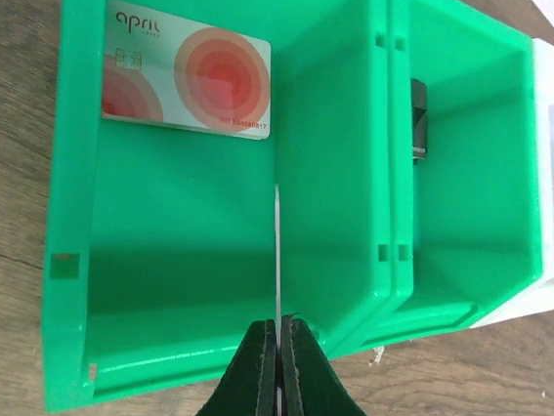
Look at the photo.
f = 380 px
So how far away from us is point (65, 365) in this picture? 11.3cm
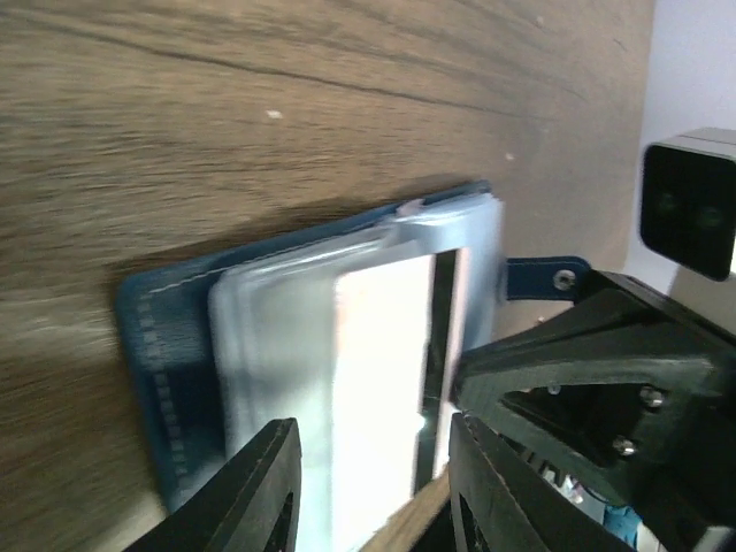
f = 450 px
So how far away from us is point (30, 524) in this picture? 7.3cm
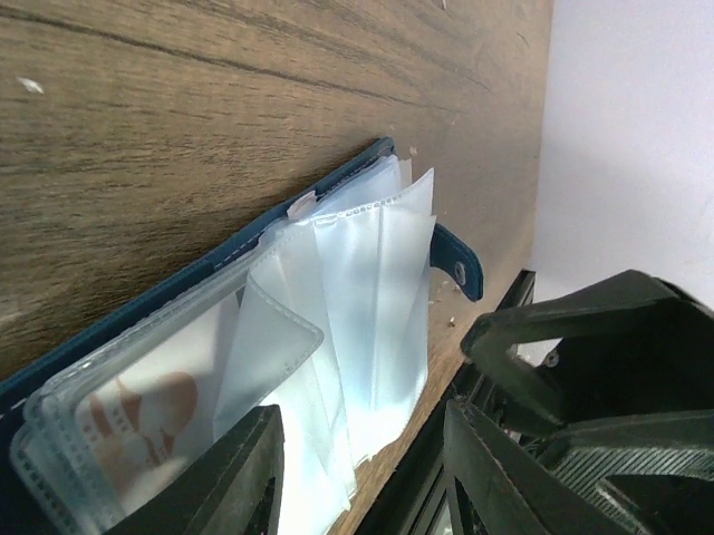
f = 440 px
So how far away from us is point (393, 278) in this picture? 14.3cm
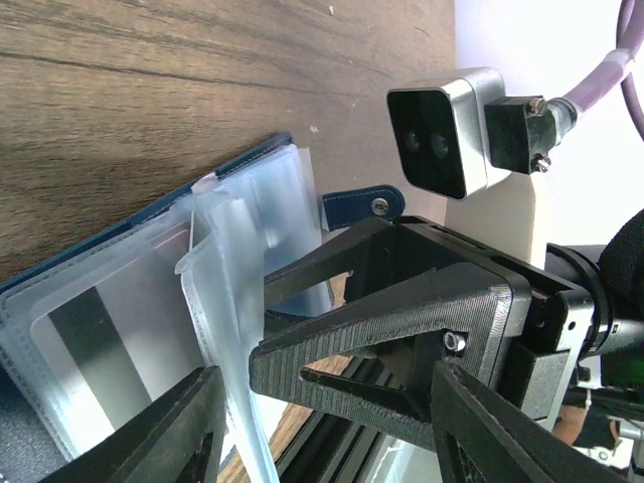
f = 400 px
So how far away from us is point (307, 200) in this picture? 20.5cm
